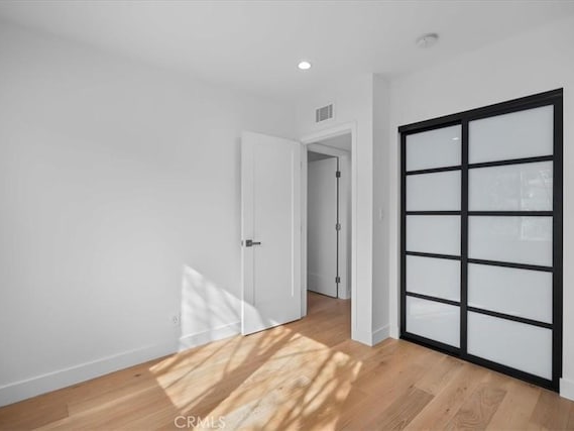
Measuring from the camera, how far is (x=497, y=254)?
8.21 ft

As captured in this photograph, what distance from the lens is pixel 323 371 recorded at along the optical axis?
8.22 ft

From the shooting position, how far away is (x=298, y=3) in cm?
202

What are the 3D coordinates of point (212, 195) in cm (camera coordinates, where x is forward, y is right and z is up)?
(322, -78, 21)

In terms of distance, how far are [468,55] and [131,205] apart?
3247 millimetres

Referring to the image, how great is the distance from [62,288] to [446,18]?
350 cm

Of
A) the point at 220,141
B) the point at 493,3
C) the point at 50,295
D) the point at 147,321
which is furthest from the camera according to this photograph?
the point at 220,141

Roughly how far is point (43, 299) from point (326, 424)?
2218 mm

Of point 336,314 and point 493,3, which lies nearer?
point 493,3

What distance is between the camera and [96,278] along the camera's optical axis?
2533 millimetres

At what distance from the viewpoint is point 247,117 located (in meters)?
3.51

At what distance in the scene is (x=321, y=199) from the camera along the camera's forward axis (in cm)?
499

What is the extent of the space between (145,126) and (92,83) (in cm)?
49

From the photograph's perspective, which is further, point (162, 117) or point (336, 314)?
point (336, 314)

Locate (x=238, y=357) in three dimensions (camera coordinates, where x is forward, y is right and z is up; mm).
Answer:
(2809, -443, -1311)

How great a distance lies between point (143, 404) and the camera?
7.02 ft

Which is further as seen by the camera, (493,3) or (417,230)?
(417,230)

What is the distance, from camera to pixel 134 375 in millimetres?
2523

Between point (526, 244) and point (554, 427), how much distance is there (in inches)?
47.7

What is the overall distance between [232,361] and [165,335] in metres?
0.69

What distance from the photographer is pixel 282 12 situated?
2109 millimetres

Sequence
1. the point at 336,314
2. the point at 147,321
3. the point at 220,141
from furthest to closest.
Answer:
the point at 336,314 → the point at 220,141 → the point at 147,321

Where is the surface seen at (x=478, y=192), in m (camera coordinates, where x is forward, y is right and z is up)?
(2.62, 1.68, 0.20)
